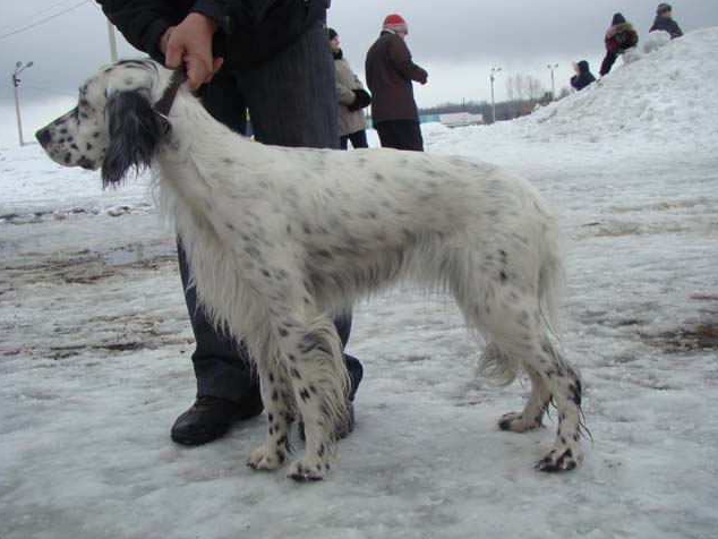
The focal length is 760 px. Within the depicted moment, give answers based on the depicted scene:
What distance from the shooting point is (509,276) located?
9.28 feet

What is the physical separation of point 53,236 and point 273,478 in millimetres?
8803

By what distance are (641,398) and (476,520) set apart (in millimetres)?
1254

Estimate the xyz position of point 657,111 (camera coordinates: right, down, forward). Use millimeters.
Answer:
(7363, -3897, 18734)

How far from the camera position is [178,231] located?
3086 millimetres

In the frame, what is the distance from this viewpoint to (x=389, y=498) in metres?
2.53

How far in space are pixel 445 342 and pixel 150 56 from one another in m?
2.17

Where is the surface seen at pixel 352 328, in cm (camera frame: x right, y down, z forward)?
(-4, 37, 477)

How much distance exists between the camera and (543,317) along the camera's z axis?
2.95 metres

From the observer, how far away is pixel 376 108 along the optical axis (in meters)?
9.23

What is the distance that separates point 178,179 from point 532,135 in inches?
750

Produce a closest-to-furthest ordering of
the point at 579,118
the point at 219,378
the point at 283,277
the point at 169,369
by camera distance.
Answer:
1. the point at 283,277
2. the point at 219,378
3. the point at 169,369
4. the point at 579,118

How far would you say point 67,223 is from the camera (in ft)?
40.1

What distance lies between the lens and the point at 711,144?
55.3 ft

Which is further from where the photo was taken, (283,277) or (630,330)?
(630,330)

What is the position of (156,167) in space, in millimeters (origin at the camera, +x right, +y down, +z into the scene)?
(-779, -395, 2928)

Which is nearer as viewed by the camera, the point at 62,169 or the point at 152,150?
the point at 152,150

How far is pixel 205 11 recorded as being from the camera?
2.93m

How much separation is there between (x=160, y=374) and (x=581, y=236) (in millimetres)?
4833

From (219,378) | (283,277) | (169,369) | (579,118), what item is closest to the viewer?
(283,277)

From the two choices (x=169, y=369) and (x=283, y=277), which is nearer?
(x=283, y=277)

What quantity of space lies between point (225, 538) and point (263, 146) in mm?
1461

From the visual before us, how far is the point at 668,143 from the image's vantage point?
17359 mm
